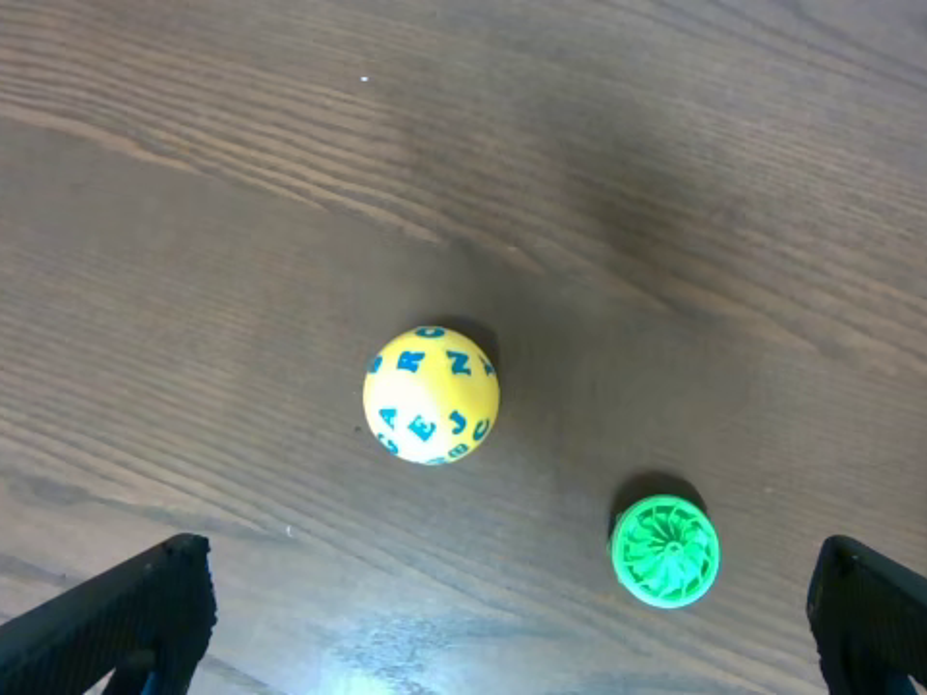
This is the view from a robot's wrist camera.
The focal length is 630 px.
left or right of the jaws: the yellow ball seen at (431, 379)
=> left
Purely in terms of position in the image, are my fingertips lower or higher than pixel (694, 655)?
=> Higher.
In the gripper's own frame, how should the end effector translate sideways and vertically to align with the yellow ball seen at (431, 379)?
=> Left: 3.1 centimeters and down: 6.4 centimeters.
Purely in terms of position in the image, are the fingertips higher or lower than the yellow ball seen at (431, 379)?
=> Lower.
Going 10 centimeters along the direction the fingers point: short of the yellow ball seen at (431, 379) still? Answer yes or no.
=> Yes.
